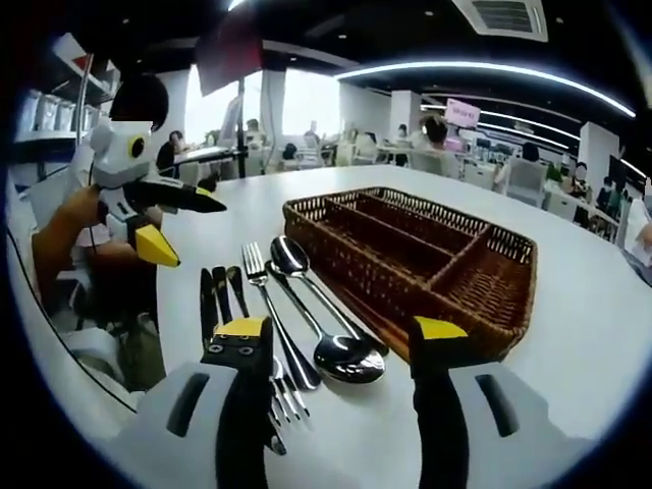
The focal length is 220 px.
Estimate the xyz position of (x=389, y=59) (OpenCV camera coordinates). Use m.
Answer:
(1.087, -3.340, 3.226)

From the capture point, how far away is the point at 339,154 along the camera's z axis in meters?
3.781

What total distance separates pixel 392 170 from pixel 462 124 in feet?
6.938

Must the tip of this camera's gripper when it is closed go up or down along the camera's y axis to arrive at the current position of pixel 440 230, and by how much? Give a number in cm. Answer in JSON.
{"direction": "up", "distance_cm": 5.1}

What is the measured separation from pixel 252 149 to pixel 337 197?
2.001 m

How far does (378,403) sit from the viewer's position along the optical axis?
0.371 feet

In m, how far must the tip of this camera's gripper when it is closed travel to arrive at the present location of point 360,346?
0.035

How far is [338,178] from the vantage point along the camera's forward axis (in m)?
0.788

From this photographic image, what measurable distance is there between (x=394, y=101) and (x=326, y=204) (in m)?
5.827

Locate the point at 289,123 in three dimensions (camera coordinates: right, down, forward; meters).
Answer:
(-0.935, -2.169, 4.069)

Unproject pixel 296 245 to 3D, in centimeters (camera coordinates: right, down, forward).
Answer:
(-5.0, 2.3, 28.6)

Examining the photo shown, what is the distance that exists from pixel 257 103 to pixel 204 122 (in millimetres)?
1109

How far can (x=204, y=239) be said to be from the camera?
1.039ft

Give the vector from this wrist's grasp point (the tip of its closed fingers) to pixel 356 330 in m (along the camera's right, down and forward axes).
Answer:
(0.008, 0.038, 0.053)

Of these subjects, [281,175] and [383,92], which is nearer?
[281,175]

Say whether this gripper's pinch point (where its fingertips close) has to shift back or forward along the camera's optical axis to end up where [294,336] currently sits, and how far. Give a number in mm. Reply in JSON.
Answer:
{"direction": "forward", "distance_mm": 44}

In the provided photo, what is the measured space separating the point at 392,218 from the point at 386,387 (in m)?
0.294

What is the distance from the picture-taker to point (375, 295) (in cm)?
20.3

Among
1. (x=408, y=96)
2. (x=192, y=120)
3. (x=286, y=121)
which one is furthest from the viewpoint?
(x=408, y=96)

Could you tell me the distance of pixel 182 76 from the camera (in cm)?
254.5

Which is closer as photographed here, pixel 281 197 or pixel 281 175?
pixel 281 197

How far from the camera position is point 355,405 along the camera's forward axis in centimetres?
11.2

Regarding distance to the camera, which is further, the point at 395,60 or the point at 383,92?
the point at 383,92

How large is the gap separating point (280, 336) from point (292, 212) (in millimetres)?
182

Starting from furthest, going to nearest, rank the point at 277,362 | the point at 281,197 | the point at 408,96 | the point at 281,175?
the point at 408,96 → the point at 281,175 → the point at 281,197 → the point at 277,362

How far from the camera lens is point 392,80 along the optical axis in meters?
4.347

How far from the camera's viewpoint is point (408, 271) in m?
0.260
